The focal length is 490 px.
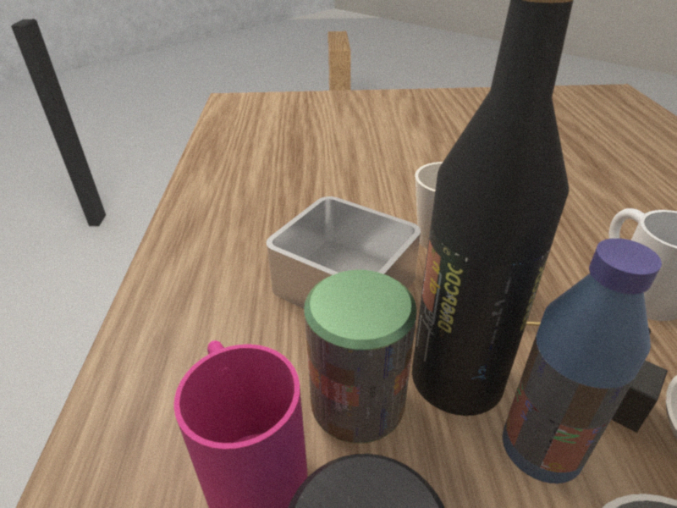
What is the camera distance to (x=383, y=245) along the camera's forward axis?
512 mm

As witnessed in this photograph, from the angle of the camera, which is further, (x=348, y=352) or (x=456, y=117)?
(x=456, y=117)

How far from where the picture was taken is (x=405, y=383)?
1.121 feet

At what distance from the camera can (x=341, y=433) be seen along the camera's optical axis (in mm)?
350

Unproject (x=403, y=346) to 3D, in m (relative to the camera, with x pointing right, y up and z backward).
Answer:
(0.041, -0.058, -0.306)

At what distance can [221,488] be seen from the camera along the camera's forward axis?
0.278 metres

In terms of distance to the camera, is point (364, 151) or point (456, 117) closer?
point (364, 151)

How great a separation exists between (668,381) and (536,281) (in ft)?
0.643

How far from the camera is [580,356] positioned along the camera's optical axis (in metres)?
0.263

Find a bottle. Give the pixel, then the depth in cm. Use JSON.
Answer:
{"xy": [581, 363], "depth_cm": 26.4}

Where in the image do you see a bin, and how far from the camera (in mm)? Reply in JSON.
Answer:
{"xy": [339, 247], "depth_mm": 543}

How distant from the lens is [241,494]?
0.917 feet

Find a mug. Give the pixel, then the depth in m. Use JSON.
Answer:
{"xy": [241, 411], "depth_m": 0.341}

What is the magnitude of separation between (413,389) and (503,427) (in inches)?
2.88

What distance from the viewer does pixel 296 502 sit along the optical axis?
21.7cm

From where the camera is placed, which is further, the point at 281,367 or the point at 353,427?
the point at 353,427

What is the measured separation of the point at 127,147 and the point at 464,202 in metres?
2.333

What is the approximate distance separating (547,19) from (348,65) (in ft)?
6.867

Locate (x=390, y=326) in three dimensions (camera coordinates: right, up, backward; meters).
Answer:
(0.032, -0.045, -0.301)

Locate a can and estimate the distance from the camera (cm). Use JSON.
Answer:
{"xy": [359, 353], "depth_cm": 29.4}

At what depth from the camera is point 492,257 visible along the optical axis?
282 mm
